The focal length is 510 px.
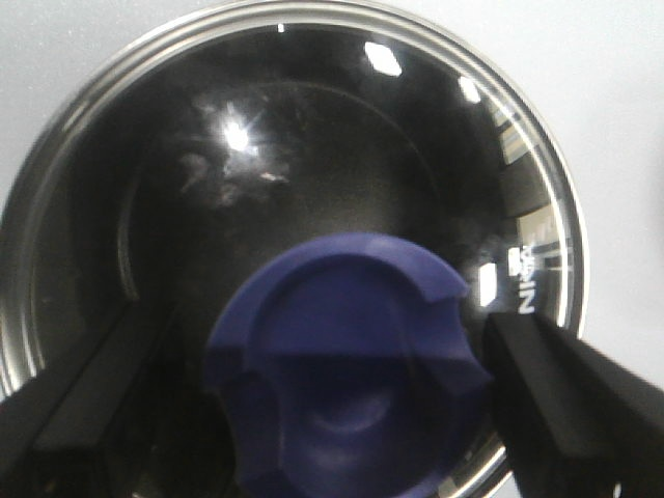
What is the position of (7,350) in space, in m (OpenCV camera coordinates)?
(-0.095, 0.036, 0.150)

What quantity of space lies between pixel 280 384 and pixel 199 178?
123 mm

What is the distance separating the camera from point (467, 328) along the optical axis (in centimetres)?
19.6

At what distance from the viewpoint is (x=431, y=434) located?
98mm

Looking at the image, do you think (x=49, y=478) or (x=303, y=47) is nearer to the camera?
(x=49, y=478)

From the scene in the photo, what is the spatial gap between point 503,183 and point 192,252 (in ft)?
0.413

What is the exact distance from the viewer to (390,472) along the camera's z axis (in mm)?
98

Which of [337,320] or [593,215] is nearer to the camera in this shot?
[337,320]

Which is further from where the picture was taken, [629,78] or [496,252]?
[629,78]

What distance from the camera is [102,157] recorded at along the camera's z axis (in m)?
0.178

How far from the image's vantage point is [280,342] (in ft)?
0.319

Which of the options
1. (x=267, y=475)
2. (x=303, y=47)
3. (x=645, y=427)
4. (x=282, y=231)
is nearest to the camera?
(x=645, y=427)

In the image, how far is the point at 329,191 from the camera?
8.51 inches

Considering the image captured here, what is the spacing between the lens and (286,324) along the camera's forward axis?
0.319ft

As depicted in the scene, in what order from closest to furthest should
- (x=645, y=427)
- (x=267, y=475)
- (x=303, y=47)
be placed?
(x=645, y=427) < (x=267, y=475) < (x=303, y=47)

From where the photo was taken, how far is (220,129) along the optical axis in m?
0.198

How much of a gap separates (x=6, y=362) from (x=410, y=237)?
0.149 m

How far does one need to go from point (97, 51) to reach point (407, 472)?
7.68 inches

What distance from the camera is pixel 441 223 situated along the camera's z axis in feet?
0.712

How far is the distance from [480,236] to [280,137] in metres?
0.089

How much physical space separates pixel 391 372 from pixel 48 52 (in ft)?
0.626

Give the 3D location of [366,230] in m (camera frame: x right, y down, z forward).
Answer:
(0.015, 0.001, 0.219)

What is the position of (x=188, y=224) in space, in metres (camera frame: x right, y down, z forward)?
(-0.058, -0.001, 0.205)
